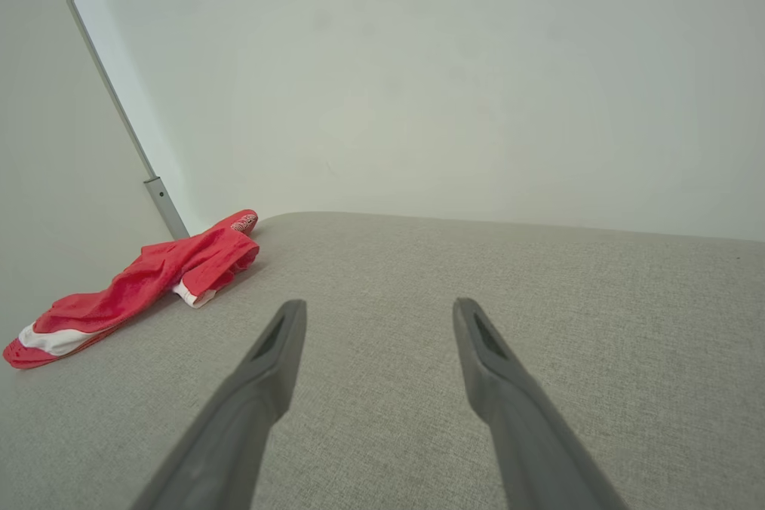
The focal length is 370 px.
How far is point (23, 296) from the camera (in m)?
0.774
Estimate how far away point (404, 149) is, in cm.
61.2
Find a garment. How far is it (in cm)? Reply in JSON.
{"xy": [151, 282], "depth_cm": 38.2}
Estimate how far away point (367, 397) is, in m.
0.220
